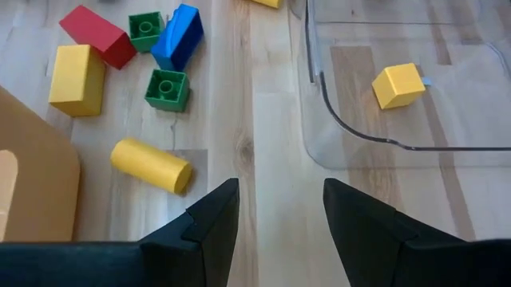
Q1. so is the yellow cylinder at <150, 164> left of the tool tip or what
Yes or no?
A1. Yes

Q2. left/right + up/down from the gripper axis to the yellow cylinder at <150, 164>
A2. Left by 3.9 inches, down by 1.3 inches.

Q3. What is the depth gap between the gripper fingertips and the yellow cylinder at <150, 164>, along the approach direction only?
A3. Roughly 3.9 inches.

